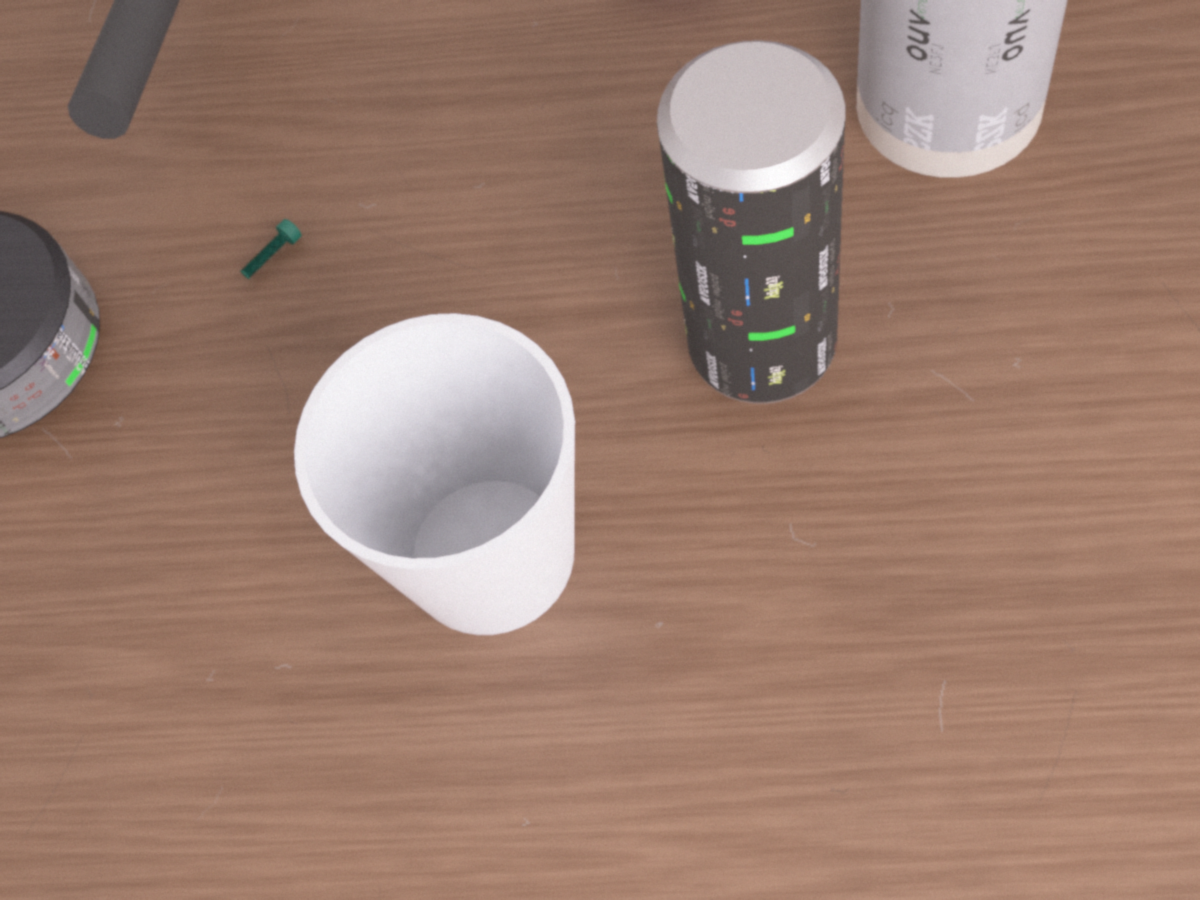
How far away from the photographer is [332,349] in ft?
1.883

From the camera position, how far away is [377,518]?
0.500m

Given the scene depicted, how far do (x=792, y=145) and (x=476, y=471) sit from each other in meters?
0.169

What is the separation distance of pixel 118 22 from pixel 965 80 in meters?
0.305

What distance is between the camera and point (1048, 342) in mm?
540

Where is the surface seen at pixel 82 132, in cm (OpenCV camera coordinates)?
(-21.3, -13.0, 63.5)

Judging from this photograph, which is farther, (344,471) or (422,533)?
(422,533)

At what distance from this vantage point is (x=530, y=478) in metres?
0.527

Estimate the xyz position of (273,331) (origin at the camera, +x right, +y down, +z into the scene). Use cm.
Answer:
(-12.3, -4.5, 58.1)

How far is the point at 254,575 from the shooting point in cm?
53.7

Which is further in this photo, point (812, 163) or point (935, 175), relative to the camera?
point (935, 175)

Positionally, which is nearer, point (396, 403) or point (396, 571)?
point (396, 571)

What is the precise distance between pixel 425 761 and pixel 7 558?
175 mm

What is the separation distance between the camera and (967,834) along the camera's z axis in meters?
0.470

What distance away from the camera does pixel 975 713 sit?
0.486 meters

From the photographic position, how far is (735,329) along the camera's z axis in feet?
1.625

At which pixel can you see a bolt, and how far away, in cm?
(273, 247), 59.0 cm

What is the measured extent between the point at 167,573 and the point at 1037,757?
0.298m
